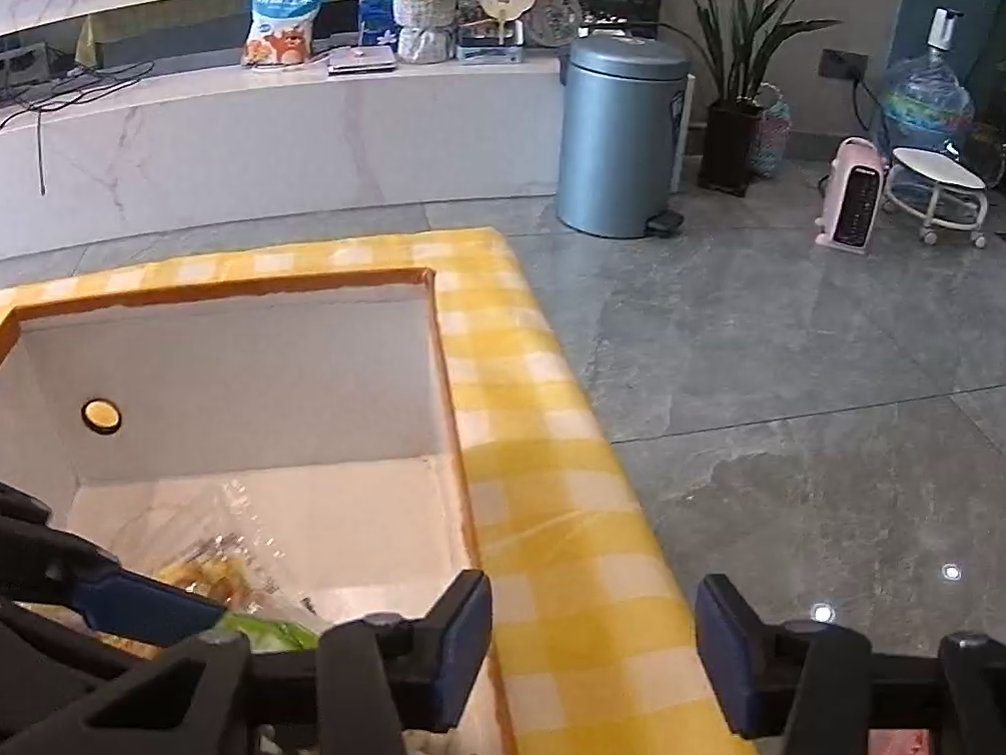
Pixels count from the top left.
depth reading for the steel bin - 143 cm.
width of the steel bin - 25 cm.
camera depth of the potted plant - 167 cm.
